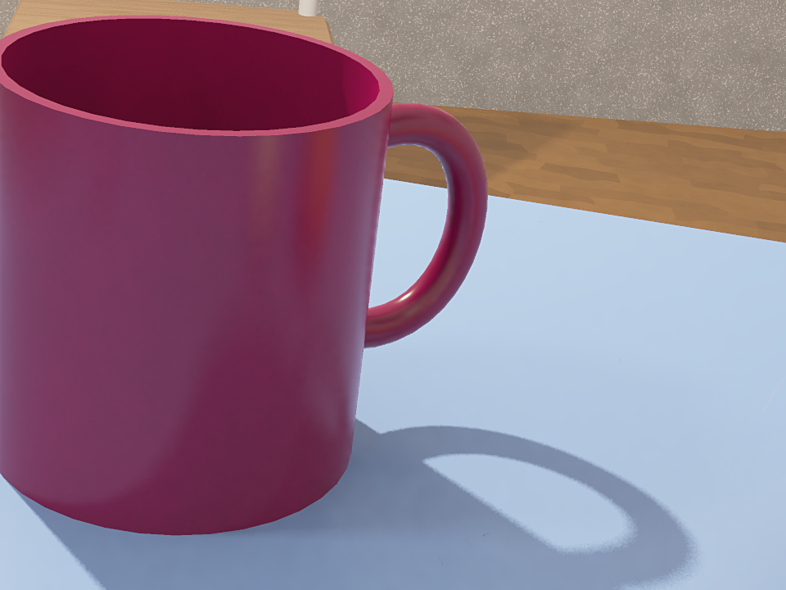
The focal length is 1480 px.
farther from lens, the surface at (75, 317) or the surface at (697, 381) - The surface at (697, 381)
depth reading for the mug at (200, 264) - 28.8 centimetres
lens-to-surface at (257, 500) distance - 31.7 centimetres
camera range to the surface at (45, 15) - 201.3 centimetres
